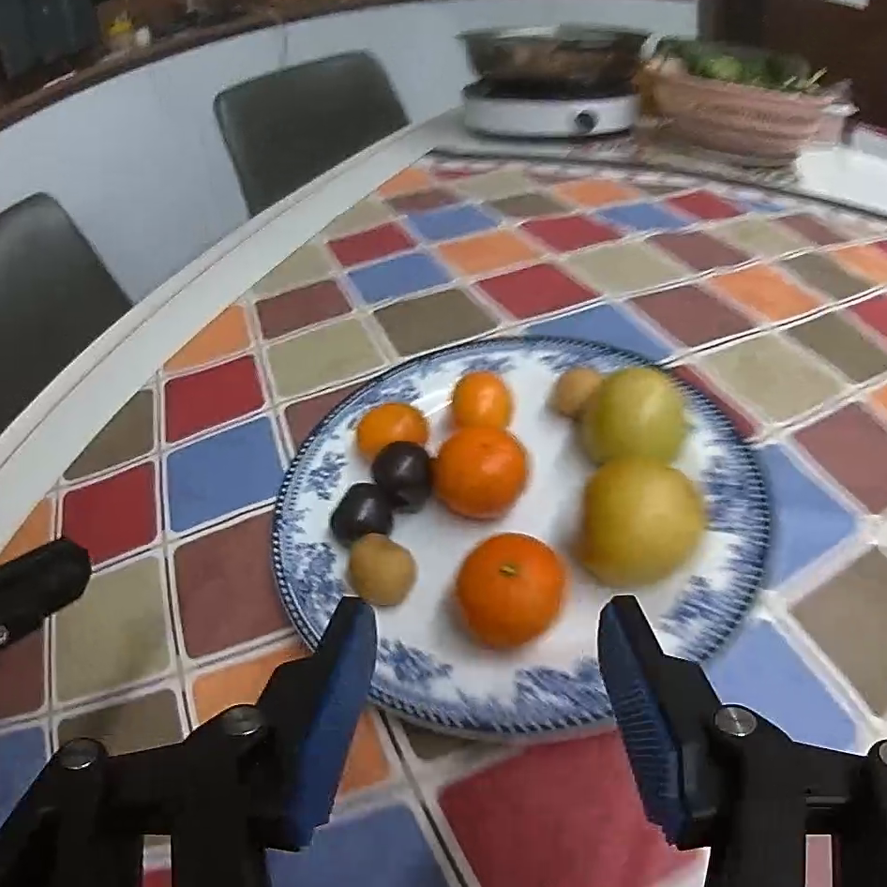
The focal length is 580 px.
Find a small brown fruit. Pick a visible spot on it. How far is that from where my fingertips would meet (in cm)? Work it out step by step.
Where the fingertips would meet: at (491, 615), depth ≈ 12.9 cm
Small brown fruit: at (383, 567), depth ≈ 21.1 cm
Ahead = object depth - fingertip depth = 21.1 - 12.9 = 8.2 cm
Right of the fingertips ≈ -4.0 cm
Down from the fingertips ≈ 0.5 cm
Total distance = √(ahead² + right² + down²) = √(8.2² + (-4.0)² + 0.5²) = 9.1 cm
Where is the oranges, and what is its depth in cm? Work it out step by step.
Pixel: (509, 588)
Edges: (467, 633), (552, 548)
Size in pixels = √((552 - 467)² + (633 - 548)²) = 120 px
Actual size ≈ 4.2 cm
Depth = focal length × actual size / size in pixels = 580 × 4.2 / 120 = 20.3 cm
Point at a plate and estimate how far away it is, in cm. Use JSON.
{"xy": [746, 522], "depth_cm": 22.3}
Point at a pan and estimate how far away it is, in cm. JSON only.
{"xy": [554, 49], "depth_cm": 55.9}
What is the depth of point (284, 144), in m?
0.76
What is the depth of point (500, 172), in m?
0.58
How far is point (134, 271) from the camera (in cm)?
89.8
